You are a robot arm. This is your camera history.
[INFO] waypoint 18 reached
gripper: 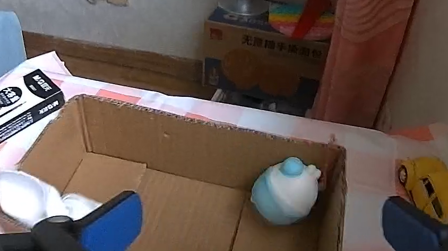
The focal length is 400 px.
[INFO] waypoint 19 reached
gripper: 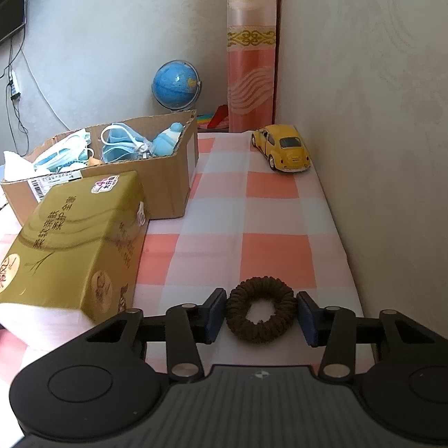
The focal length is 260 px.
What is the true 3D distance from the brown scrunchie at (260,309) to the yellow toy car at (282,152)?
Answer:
About 7.8 inches.
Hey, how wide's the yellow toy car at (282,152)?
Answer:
Maybe 2.0 inches.
